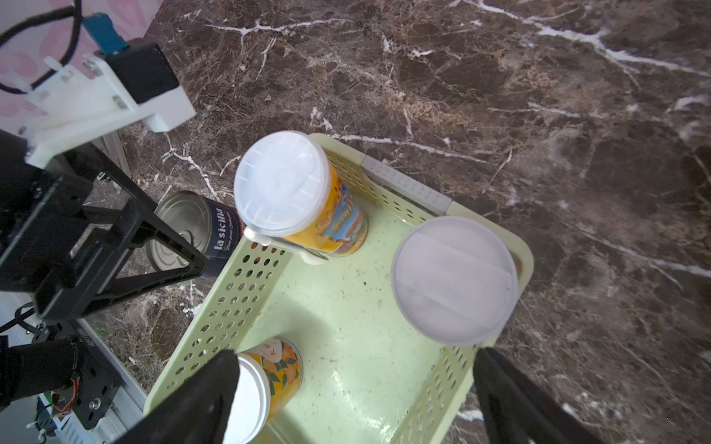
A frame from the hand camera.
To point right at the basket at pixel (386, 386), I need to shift 32 mm to the right and 157 mm down.
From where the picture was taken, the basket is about 246 mm away.
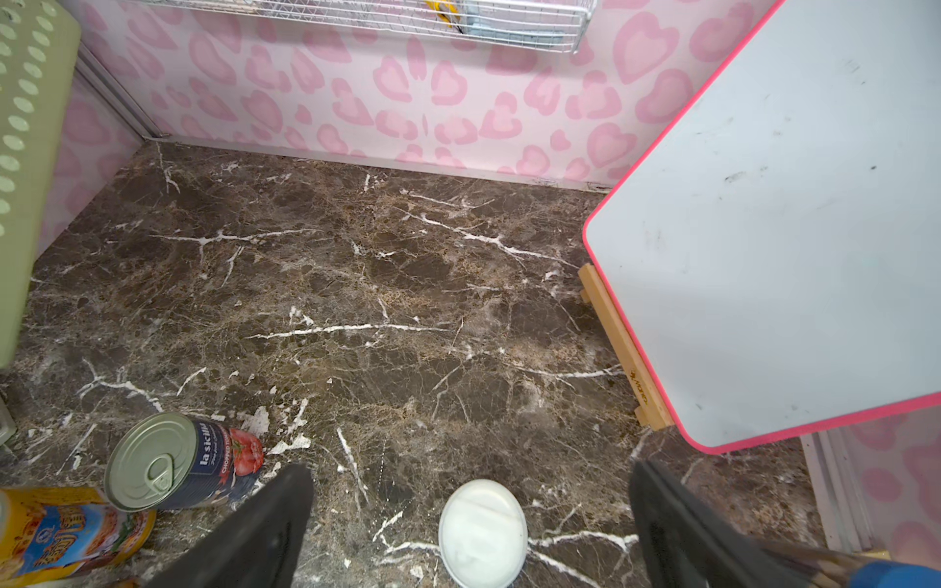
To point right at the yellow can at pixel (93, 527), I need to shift 342 mm to the left and 223 mm down.
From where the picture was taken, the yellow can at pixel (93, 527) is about 300 mm away.
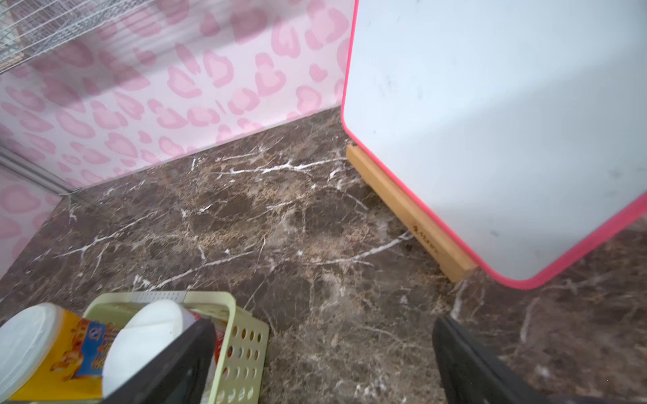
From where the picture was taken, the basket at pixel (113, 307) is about 271 mm away.
